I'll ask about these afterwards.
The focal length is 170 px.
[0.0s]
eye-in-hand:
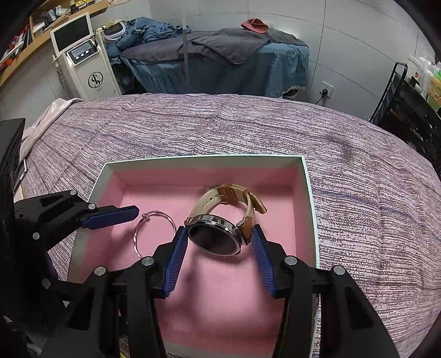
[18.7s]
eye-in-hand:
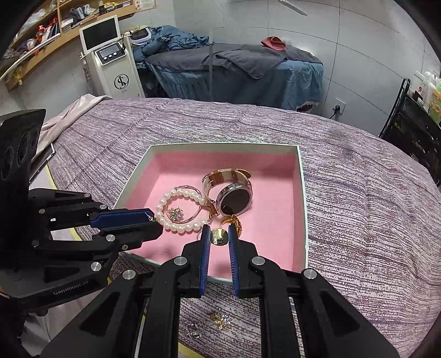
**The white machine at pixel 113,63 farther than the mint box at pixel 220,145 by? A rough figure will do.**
66 centimetres

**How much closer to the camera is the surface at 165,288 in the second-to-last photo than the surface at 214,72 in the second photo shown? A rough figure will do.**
62 centimetres

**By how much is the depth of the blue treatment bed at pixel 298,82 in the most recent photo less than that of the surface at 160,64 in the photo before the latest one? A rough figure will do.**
16 centimetres

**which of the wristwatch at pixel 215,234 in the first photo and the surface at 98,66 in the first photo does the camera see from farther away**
the surface at 98,66 in the first photo

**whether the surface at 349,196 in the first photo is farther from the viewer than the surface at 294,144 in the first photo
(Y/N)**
N

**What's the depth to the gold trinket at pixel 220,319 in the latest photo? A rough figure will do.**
12 centimetres

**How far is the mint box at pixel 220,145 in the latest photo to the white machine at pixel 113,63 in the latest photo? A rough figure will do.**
140 centimetres

